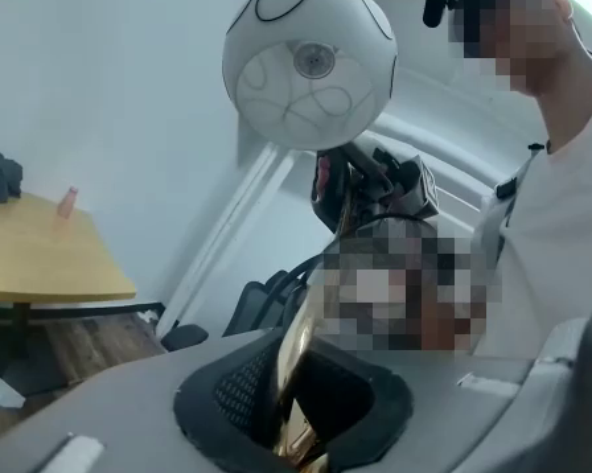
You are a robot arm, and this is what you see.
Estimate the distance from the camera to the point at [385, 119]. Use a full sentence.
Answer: Measured from the camera, the point at [385, 119] is 0.98 meters away.
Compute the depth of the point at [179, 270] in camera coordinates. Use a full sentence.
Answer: Looking through the camera, the point at [179, 270] is about 1.52 meters away.
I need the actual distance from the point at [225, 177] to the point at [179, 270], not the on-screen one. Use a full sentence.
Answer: The estimated distance from the point at [179, 270] to the point at [225, 177] is 0.89 meters.
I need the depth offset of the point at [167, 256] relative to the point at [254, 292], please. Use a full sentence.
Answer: Taking the point at [254, 292] as the reference, the point at [167, 256] is farther away by 0.36 meters.
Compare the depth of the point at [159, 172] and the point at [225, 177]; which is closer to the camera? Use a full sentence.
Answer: Checking the point at [159, 172] against the point at [225, 177], the one with less depth is the point at [159, 172].
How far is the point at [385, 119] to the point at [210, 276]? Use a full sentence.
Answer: The distance from the point at [385, 119] to the point at [210, 276] is 1.48 meters.
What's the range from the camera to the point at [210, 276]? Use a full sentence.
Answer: Measured from the camera, the point at [210, 276] is 1.29 meters away.
